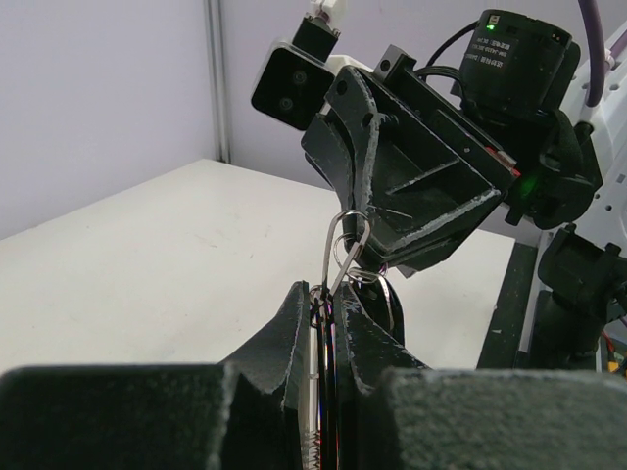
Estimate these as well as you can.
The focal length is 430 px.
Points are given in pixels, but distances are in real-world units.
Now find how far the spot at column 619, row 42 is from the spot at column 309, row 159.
About 27.2 cm
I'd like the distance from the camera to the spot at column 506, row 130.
About 27.7 cm
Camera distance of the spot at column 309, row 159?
About 23.8 cm
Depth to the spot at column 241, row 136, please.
About 99.4 cm
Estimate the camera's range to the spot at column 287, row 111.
About 26.5 cm
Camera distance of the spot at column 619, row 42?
About 31.5 cm
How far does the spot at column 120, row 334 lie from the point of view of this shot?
About 50.0 cm
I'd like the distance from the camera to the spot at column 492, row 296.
About 57.5 cm
